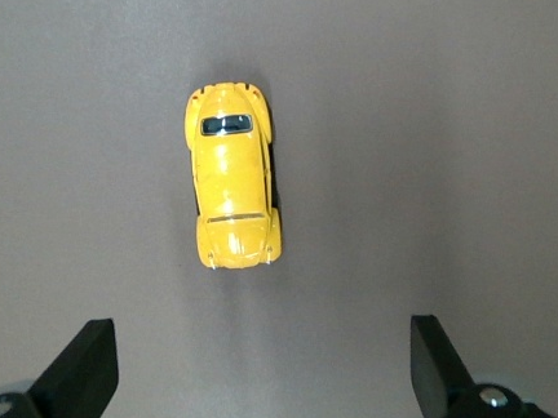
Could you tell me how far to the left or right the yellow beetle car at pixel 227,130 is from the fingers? 2.5 cm to the left
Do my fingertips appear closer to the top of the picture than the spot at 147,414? yes
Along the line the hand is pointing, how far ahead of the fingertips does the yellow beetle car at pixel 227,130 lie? 10.6 cm
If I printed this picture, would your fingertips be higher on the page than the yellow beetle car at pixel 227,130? no
